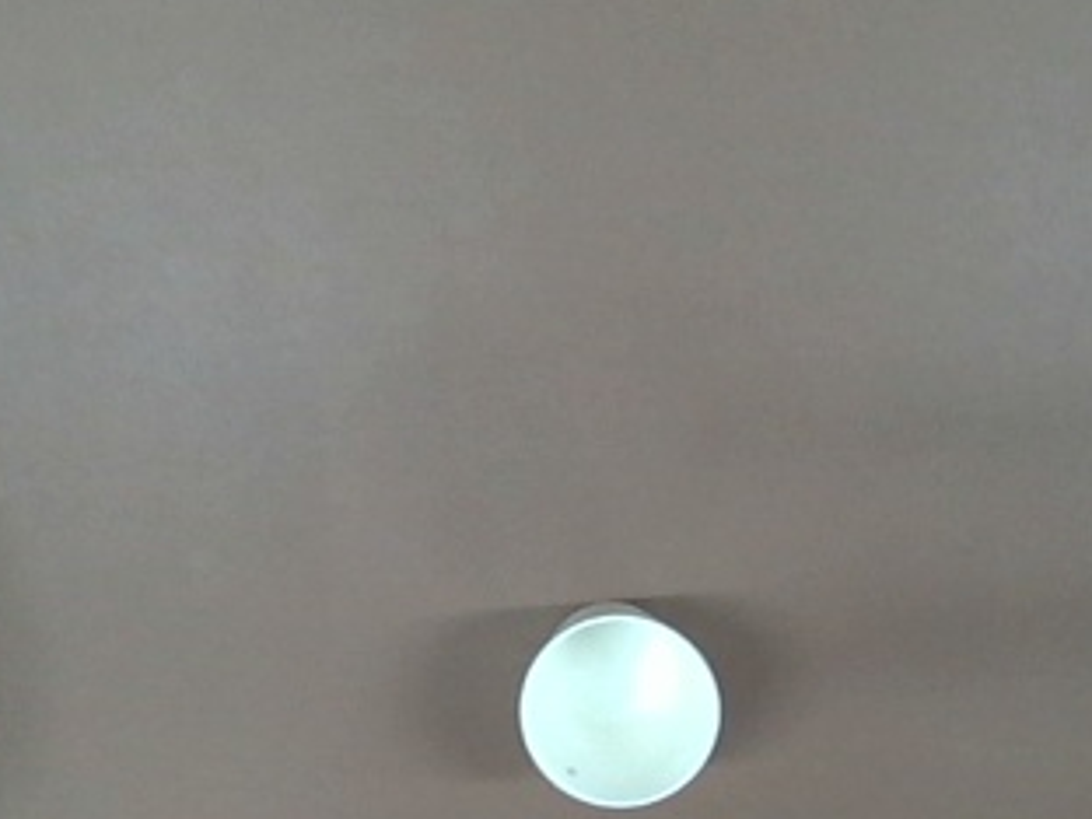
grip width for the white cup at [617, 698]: 7.9 centimetres
